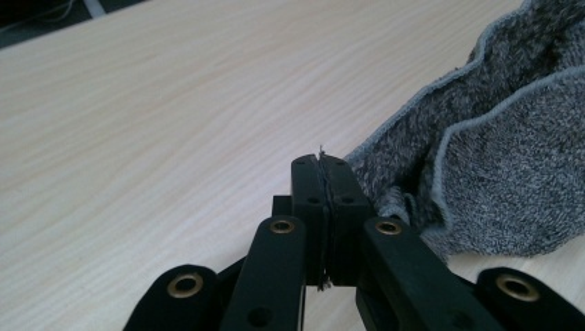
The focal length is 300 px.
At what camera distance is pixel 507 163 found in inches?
6.58

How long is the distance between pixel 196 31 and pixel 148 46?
0.06m

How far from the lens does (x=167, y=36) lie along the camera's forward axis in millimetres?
334

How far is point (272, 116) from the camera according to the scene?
0.26 m

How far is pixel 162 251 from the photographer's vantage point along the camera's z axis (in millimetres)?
195

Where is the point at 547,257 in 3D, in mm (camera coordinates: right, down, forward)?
(164, 59, 191)

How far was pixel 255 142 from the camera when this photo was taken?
9.67 inches

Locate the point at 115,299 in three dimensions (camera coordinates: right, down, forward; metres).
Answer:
(-0.106, 0.080, 0.178)

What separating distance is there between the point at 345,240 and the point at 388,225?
12mm

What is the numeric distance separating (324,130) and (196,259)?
14.1 centimetres

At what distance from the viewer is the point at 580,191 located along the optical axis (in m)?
0.17

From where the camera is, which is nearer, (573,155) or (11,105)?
(573,155)

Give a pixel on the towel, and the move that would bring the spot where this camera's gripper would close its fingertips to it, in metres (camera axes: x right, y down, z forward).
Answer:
(498,166), offset (0.106, -0.007, 0.054)

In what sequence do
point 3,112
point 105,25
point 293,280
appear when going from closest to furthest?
point 293,280, point 3,112, point 105,25

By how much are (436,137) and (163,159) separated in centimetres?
19.6

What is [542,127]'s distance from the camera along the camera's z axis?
161 mm

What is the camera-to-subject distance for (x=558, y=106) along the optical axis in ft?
0.51

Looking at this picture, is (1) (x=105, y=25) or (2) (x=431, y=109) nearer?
(2) (x=431, y=109)
